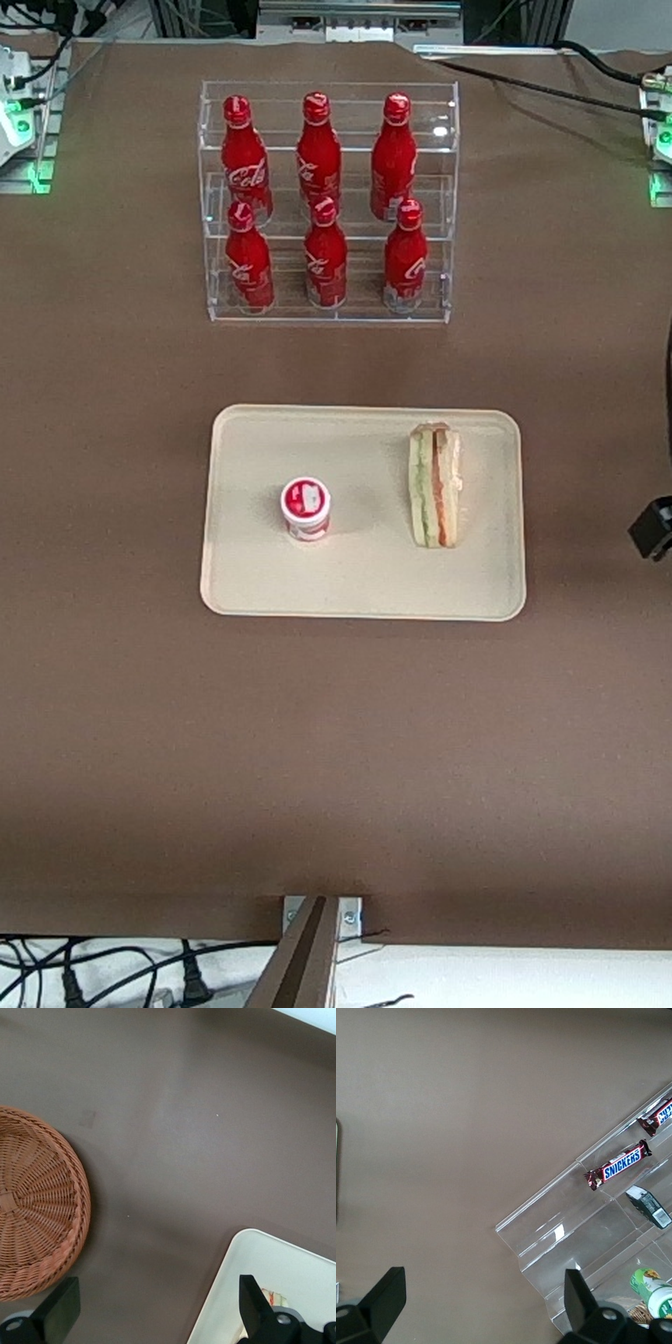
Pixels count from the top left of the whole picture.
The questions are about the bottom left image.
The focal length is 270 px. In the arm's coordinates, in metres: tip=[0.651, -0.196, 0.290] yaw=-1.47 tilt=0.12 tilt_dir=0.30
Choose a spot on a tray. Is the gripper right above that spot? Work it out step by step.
Tray: pixel (315, 1288)
Spot straight below the gripper: (173, 1201)
Error right in the image ≈ 0.236 m
Error up in the image ≈ -0.144 m
Image right, in the arm's axes = (cos(yaw), sin(yaw)) = (cos(-1.47), sin(-1.47)) = (0.101, -0.995)
Image up, in the arm's axes = (-sin(yaw), cos(yaw)) = (0.995, 0.101)
Move = error right × image right + error up × image up = 0.236 × (0.101, -0.995) + (-0.144) × (0.995, 0.101) = (-0.119, -0.249) m
New position = tip + move = (0.651, -0.196) + (-0.119, -0.249) = (0.532, -0.445) m
Length of the move = √((-0.119)² + (-0.249)²) = 0.276 m
Lined up (within 0.02 m)? 0.276 ≥ 0.02, so no
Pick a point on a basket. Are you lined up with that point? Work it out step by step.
Basket: pixel (7, 1204)
Spot straight below the gripper: (173, 1201)
Error right in the image ≈ -0.275 m
Error up in the image ≈ -0.001 m
Image right, in the arm's axes = (cos(yaw), sin(yaw)) = (cos(-1.47), sin(-1.47)) = (0.101, -0.995)
Image up, in the arm's axes = (-sin(yaw), cos(yaw)) = (0.995, 0.101)
Move = error right × image right + error up × image up = -0.275 × (0.101, -0.995) + (-0.001) × (0.995, 0.101) = (-0.029, 0.274) m
New position = tip + move = (0.651, -0.196) + (-0.029, 0.274) = (0.622, 0.078) m
Length of the move = √((-0.029)² + 0.274²) = 0.276 m
Lined up (within 0.02 m)? 0.276 ≥ 0.02, so no
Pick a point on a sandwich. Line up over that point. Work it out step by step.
Sandwich: pixel (277, 1296)
Spot straight below the gripper: (173, 1201)
Error right in the image ≈ 0.172 m
Error up in the image ≈ -0.158 m
Image right, in the arm's axes = (cos(yaw), sin(yaw)) = (cos(-1.47), sin(-1.47)) = (0.101, -0.995)
Image up, in the arm's axes = (-sin(yaw), cos(yaw)) = (0.995, 0.101)
Move = error right × image right + error up × image up = 0.172 × (0.101, -0.995) + (-0.158) × (0.995, 0.101) = (-0.140, -0.187) m
New position = tip + move = (0.651, -0.196) + (-0.140, -0.187) = (0.511, -0.383) m
Length of the move = √((-0.140)² + (-0.187)²) = 0.234 m
Lined up to begin with (within 0.02 m)? 0.234 ≥ 0.02, so no
